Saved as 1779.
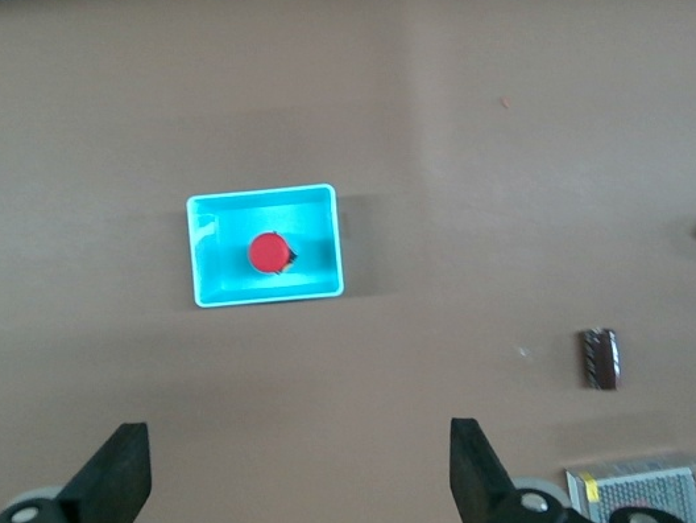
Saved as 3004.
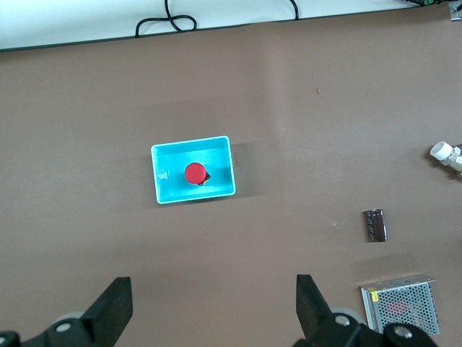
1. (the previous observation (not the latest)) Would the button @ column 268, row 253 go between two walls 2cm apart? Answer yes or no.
no
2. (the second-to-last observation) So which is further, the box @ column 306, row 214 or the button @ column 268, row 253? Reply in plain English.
Probably the box.
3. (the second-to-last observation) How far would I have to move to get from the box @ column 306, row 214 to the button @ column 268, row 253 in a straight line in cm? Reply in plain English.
~9.5cm
